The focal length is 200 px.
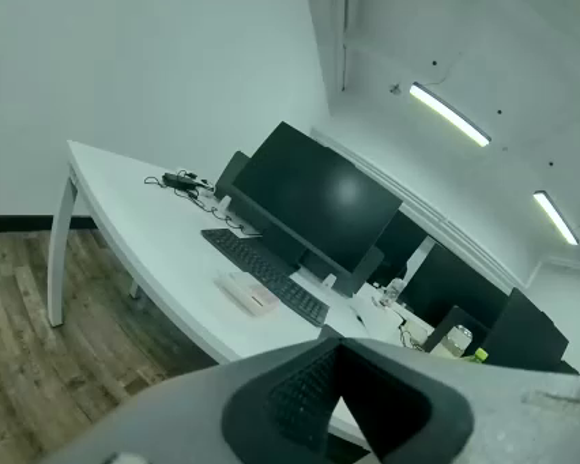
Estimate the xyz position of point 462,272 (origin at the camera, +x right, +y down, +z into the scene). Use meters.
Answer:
(0.834, 0.206, 0.776)

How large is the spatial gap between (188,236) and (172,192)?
0.271 metres

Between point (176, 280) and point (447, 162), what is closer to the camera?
point (176, 280)

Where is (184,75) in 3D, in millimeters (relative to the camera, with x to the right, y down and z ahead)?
(-689, -945, 1067)

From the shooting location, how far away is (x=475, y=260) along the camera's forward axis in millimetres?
2120

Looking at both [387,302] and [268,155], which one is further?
[387,302]

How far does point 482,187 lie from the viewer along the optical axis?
7.126ft

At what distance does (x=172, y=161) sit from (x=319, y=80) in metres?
2.006

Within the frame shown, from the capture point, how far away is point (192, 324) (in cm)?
30.1

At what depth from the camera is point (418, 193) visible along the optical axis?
2490 mm

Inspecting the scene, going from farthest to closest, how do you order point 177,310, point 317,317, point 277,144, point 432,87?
point 432,87, point 277,144, point 317,317, point 177,310

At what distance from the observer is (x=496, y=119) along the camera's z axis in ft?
4.775

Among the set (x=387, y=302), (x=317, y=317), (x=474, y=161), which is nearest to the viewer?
(x=317, y=317)

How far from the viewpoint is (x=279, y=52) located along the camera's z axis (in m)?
1.494

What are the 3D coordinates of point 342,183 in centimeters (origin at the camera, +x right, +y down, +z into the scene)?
(16.6, -16.1, 63.9)

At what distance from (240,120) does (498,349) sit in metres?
2.207

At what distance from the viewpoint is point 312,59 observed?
6.119 feet

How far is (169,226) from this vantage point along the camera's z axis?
48.8 cm

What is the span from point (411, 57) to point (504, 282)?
3.346 m

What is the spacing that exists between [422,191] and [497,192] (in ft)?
4.059

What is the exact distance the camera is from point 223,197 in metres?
0.898

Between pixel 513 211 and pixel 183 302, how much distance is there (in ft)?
12.697

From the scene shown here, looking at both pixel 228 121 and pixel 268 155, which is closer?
pixel 268 155
